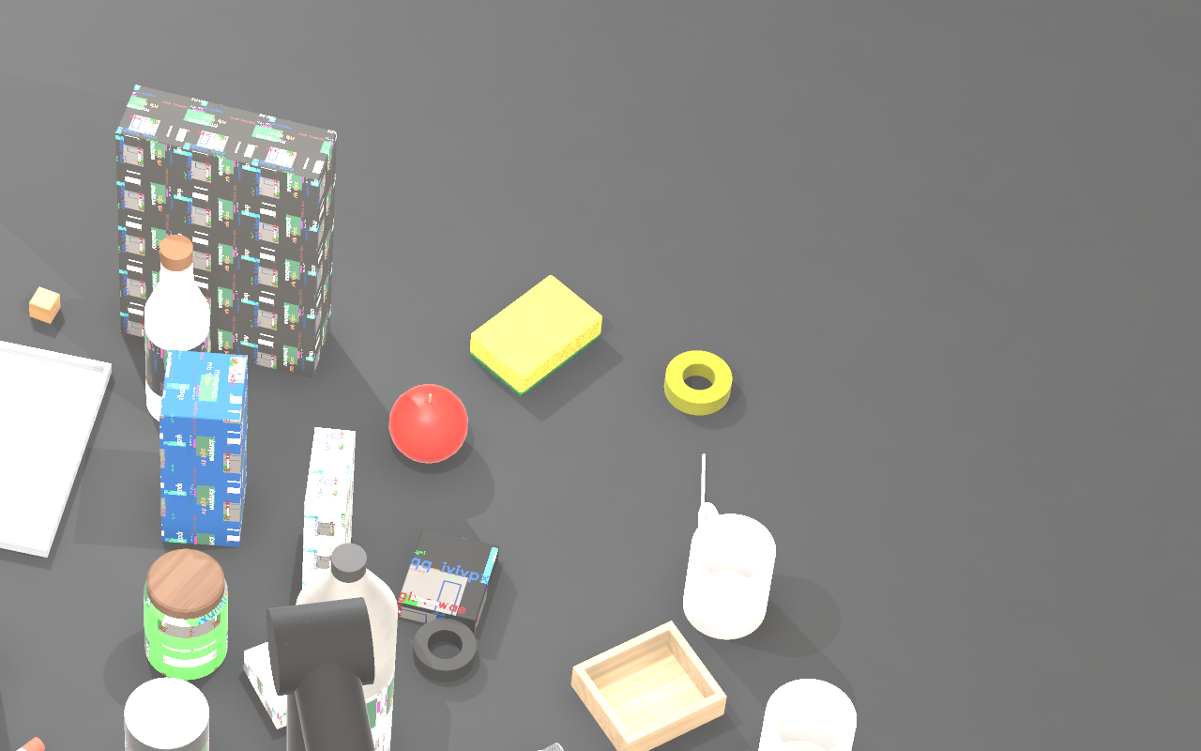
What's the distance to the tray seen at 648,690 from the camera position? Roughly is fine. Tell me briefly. It's 4.1 m away.
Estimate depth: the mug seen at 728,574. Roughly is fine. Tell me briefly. It's roughly 4.1 m from the lens.
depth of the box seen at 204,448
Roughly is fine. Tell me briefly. Close to 4.0 m.
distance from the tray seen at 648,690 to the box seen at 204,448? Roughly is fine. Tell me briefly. Around 0.5 m, point to point.
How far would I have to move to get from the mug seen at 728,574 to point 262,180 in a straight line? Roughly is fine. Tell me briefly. Straight line: 0.6 m.
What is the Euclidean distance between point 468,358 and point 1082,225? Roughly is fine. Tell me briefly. It's about 0.6 m.
